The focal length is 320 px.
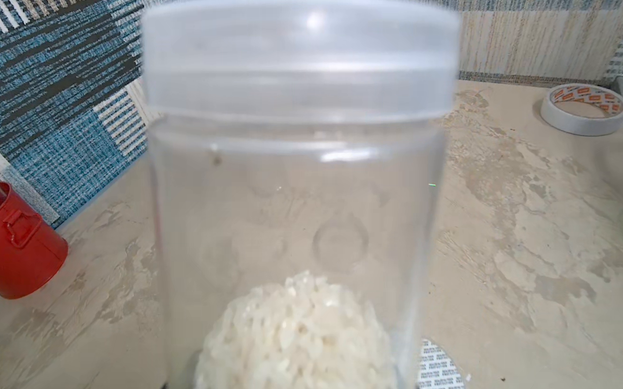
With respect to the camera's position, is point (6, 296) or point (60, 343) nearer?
point (60, 343)

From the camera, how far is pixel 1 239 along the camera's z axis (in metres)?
0.362

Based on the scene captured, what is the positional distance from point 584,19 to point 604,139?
0.658ft

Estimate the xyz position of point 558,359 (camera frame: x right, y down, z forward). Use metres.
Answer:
(0.204, 0.126, 0.292)

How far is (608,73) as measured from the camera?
519mm

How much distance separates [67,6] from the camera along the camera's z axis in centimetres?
44.1

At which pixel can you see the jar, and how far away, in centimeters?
(295,179), 5.6 centimeters

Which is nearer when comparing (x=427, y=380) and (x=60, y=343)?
(x=427, y=380)

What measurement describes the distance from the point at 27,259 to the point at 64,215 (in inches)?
5.98

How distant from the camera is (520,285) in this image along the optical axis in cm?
33.1

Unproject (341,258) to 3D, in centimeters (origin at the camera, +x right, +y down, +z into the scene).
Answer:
(0.6, 1.1, 6.4)

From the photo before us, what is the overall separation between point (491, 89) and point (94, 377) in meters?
0.629

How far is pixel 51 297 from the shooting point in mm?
386

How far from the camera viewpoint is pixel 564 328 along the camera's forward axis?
0.305m

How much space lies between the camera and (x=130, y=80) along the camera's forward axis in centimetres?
56.0

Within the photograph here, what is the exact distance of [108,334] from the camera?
1.150 ft

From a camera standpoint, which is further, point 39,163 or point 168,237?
point 39,163
